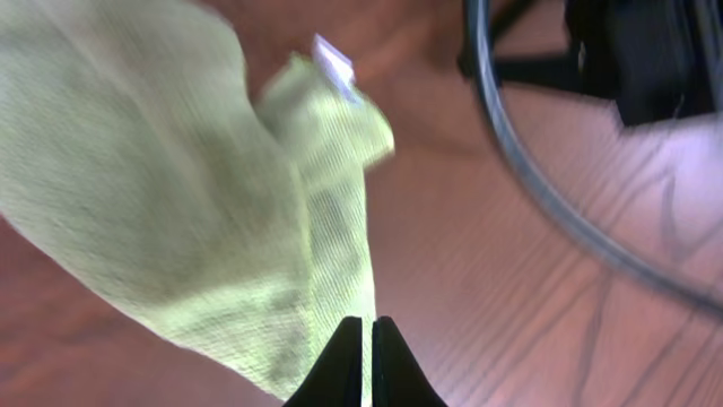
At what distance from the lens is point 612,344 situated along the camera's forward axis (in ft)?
0.718

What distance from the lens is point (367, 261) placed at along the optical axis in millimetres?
196

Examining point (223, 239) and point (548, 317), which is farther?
point (548, 317)

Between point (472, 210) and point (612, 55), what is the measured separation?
0.349 ft

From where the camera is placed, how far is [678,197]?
24.8 centimetres

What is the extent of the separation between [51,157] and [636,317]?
32.7 centimetres

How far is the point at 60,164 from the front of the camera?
162 millimetres

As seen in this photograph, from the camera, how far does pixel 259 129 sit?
19.3 cm

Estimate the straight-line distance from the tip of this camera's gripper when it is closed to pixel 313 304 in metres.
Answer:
0.094

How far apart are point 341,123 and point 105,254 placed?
131 mm

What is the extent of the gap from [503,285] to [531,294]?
0.061 ft

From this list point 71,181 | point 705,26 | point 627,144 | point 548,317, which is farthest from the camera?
point 627,144

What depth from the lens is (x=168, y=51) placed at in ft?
0.632

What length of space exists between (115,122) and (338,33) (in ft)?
0.423

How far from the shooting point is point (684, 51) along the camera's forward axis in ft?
0.370

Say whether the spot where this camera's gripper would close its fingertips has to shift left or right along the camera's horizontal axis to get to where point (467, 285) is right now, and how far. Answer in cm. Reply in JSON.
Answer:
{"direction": "right", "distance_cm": 5.9}

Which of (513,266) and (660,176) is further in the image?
(660,176)

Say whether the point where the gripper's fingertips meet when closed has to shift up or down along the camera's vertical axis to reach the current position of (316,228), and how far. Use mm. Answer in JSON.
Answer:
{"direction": "up", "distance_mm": 21}

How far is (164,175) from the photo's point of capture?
17.7 centimetres

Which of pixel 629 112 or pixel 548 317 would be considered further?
pixel 548 317

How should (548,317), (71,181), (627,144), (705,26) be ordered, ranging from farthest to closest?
1. (627,144)
2. (548,317)
3. (71,181)
4. (705,26)

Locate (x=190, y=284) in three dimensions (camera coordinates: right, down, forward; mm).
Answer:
(-82, 38, 171)

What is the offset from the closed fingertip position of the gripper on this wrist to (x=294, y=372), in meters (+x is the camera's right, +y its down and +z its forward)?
(-0.033, 0.048, 0.083)

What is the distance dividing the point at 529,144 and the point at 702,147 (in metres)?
0.140

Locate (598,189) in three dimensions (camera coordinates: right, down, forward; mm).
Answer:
(151, -10, 236)

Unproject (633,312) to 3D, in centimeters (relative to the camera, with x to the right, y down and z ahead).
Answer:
(16.7, 6.7, 22.5)

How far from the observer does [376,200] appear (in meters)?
0.205
